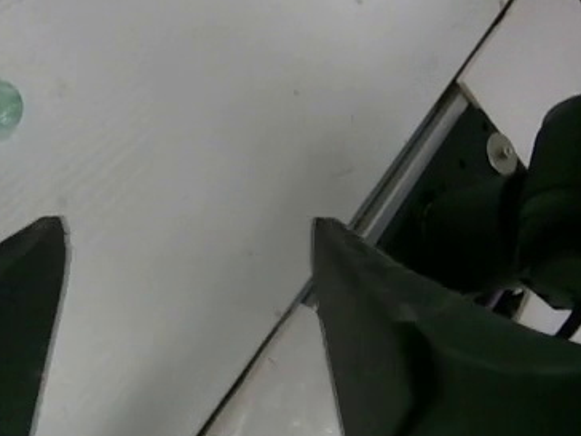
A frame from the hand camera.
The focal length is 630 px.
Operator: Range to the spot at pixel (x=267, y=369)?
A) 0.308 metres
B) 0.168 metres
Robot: A) 0.308 metres
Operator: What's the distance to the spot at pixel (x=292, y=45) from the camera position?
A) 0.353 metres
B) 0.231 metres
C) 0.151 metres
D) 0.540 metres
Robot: A) 0.353 metres
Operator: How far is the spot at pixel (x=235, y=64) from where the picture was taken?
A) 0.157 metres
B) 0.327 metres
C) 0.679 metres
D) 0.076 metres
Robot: B) 0.327 metres
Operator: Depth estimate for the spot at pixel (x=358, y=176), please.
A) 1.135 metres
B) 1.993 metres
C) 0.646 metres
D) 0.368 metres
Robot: D) 0.368 metres
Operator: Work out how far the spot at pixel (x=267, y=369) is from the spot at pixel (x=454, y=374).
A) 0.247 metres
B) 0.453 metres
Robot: A) 0.247 metres
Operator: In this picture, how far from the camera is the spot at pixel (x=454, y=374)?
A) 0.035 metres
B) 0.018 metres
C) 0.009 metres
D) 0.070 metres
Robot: D) 0.070 metres
